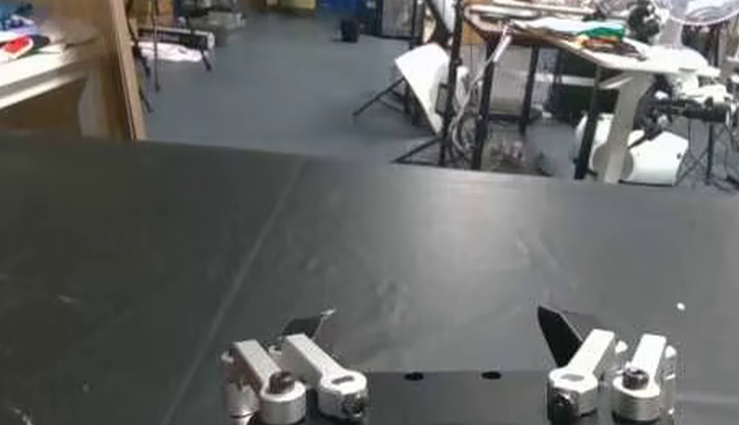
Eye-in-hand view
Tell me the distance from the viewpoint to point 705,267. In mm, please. 470
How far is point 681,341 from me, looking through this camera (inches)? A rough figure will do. 15
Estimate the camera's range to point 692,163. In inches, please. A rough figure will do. 114
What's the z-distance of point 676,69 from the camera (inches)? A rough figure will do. 54
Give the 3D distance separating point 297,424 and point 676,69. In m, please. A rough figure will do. 1.56
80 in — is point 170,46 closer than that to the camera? No.
